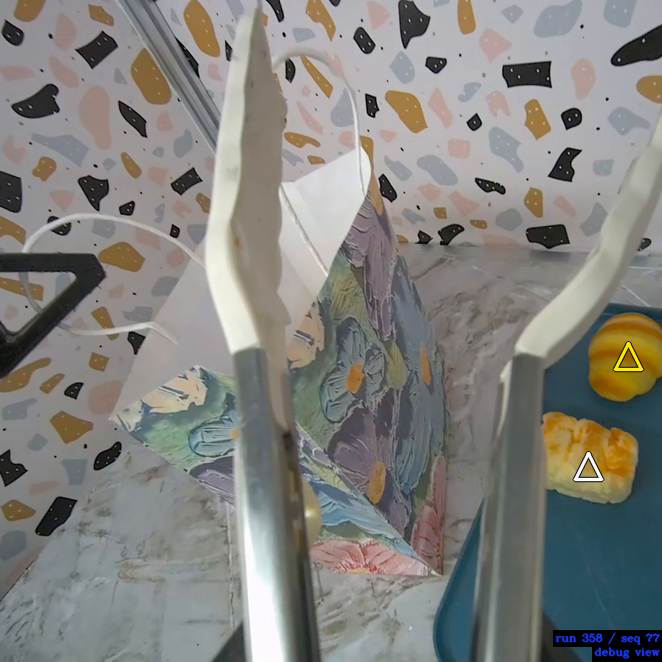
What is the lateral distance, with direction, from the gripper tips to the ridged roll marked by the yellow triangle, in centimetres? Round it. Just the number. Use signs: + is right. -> 22
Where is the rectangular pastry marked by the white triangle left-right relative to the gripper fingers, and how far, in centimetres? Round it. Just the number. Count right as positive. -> 16
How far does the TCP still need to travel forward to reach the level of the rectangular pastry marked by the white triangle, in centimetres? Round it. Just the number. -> 21
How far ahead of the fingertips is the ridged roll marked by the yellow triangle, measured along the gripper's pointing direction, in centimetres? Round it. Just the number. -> 30
